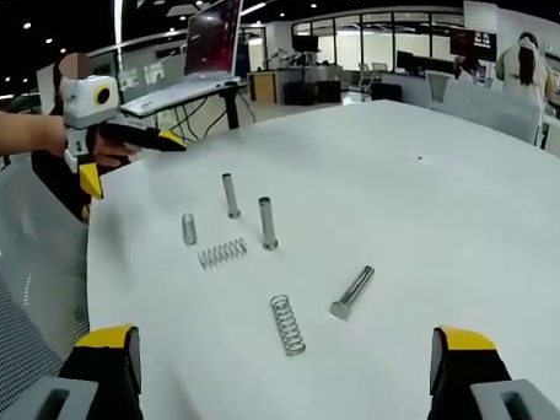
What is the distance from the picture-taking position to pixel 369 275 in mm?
223

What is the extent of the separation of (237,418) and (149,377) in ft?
0.25

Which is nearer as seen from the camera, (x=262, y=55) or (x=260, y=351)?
(x=260, y=351)

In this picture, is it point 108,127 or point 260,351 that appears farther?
point 108,127

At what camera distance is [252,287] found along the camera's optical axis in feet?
0.76

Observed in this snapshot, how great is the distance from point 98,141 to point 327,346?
1.264 ft

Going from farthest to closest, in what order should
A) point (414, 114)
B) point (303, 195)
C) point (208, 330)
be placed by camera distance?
1. point (414, 114)
2. point (303, 195)
3. point (208, 330)

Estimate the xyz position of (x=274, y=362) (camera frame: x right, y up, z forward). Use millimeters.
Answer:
(-4, -111, 166)

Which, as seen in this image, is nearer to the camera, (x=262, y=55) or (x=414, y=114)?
(x=414, y=114)

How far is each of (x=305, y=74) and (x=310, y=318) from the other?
5.45 m

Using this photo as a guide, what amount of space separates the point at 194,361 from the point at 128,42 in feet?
21.04

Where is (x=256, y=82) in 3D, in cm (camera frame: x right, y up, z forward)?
(-49.0, 264.5, 495.3)

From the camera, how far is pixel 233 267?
25.7cm

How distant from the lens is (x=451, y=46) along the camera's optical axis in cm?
220.4

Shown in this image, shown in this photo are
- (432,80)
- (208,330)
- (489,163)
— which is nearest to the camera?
(208,330)

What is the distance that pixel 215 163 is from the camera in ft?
1.67

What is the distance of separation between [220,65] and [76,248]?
0.53 meters

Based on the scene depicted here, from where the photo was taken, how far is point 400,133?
0.61 metres

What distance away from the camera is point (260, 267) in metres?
0.26

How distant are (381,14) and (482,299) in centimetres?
643.1

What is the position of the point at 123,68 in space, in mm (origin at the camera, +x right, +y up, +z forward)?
(-3428, 3165, 4360)

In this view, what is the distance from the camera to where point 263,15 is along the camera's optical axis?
482.9cm

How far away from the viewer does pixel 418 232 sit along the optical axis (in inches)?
10.81
